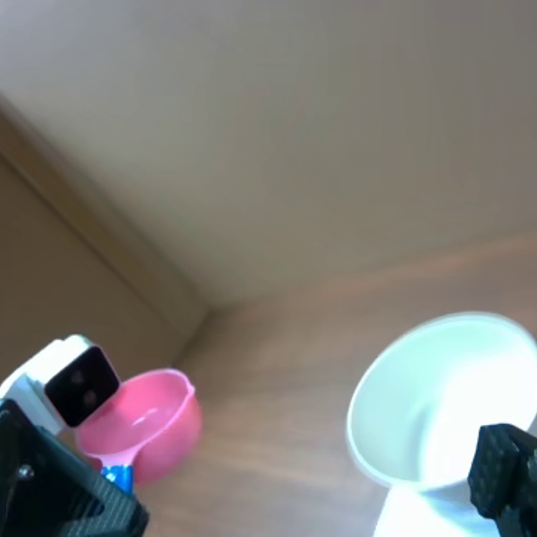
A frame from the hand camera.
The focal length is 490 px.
the scoop lateral displacement (centimeters; count right as positive)	-6.2
the scoop distance along gripper axis (centimeters)	11.5
